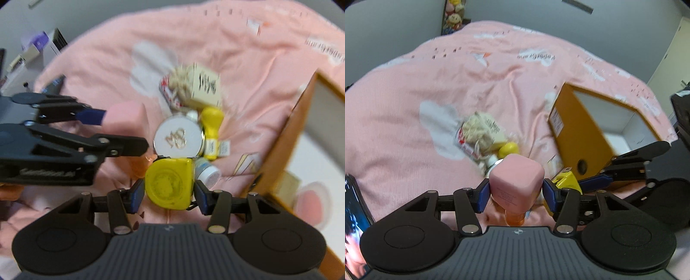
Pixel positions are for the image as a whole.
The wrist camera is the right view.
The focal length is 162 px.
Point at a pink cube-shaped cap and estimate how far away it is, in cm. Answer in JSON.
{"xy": [516, 178], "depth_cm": 12.6}
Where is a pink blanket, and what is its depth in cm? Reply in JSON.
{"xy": [409, 120], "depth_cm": 16.8}
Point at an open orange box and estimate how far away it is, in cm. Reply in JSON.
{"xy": [582, 133], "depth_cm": 26.9}
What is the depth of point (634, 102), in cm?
78.3
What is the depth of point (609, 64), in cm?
114.0
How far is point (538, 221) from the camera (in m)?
0.204
